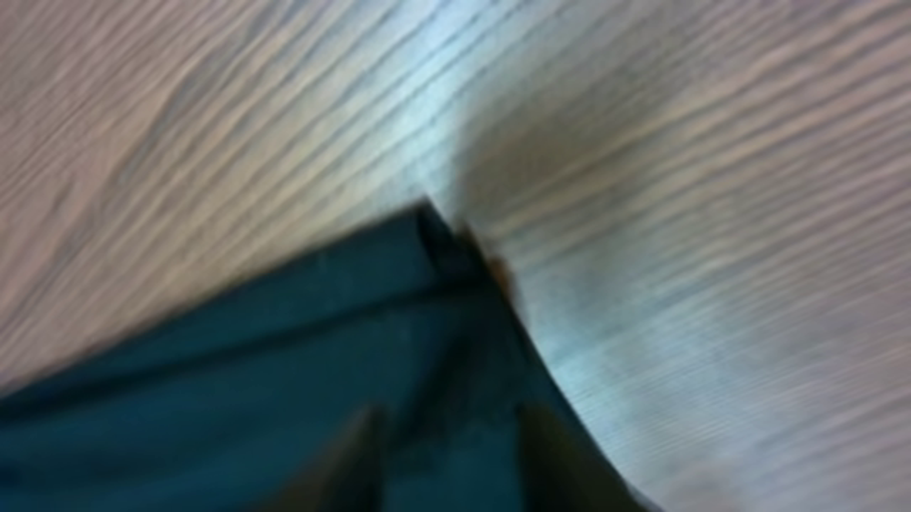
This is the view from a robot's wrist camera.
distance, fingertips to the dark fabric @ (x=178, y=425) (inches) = 9.2
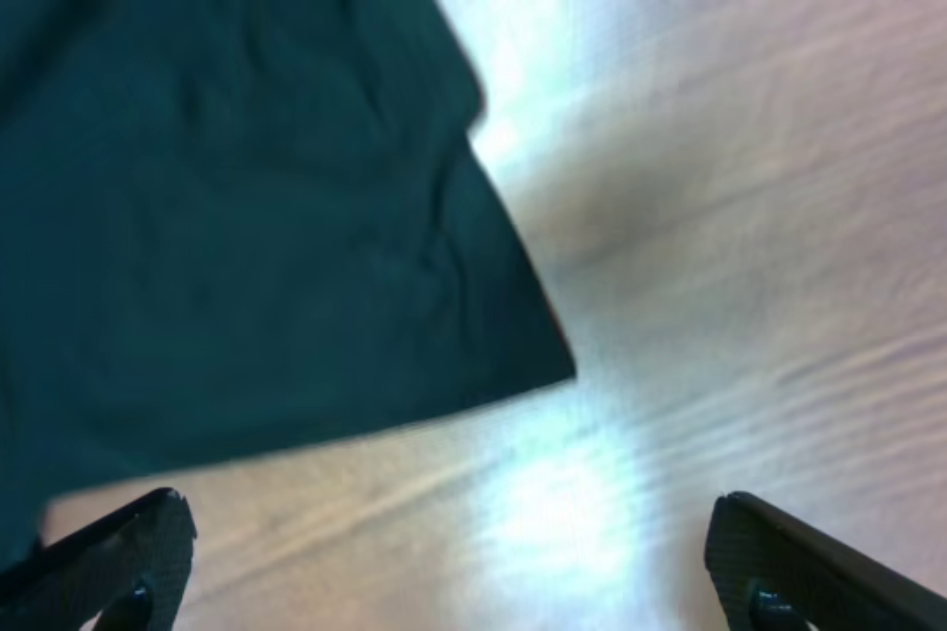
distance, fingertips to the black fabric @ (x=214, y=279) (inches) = 10.1
